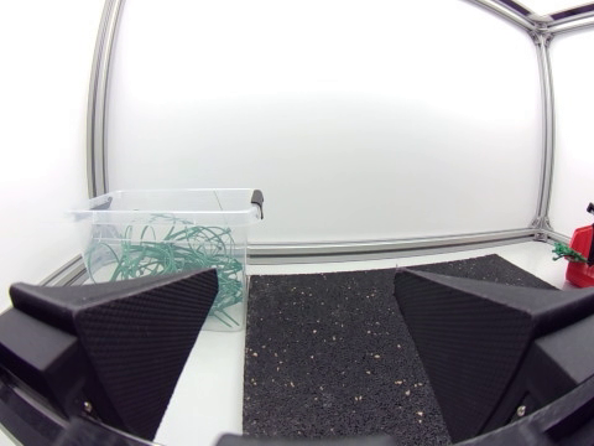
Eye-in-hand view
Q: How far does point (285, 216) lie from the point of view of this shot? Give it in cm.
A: 63.5 centimetres
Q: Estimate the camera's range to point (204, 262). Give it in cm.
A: 32.6 centimetres
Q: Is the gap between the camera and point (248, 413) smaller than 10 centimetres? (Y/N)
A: N
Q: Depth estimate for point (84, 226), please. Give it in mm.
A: 300 millimetres
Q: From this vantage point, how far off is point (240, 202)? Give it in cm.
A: 47.3 centimetres
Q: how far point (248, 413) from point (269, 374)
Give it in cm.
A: 5.9 centimetres
